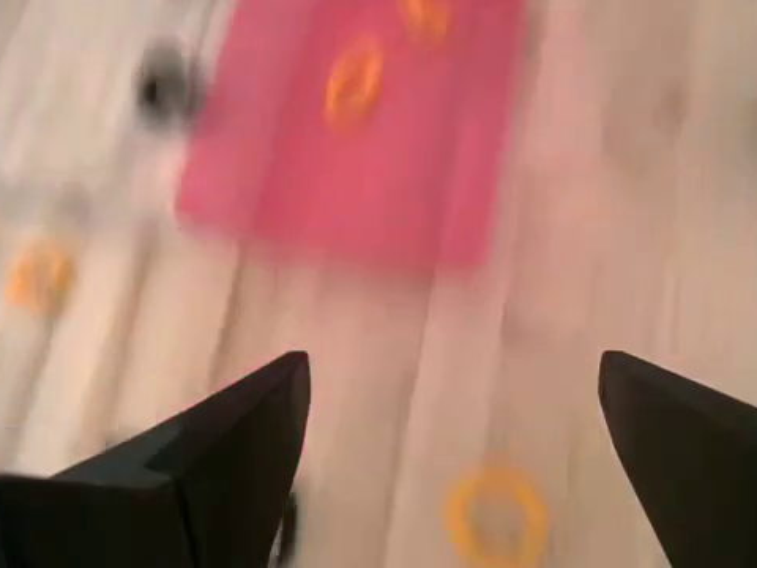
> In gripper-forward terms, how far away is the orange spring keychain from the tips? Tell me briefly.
The orange spring keychain is 12 cm ahead.
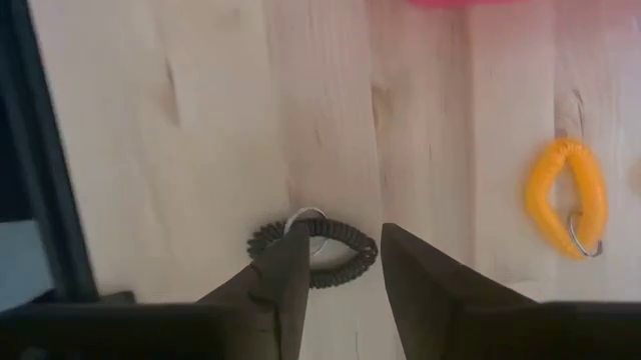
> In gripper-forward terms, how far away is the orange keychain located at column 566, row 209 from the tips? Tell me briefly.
The orange keychain located at column 566, row 209 is 7 cm ahead.
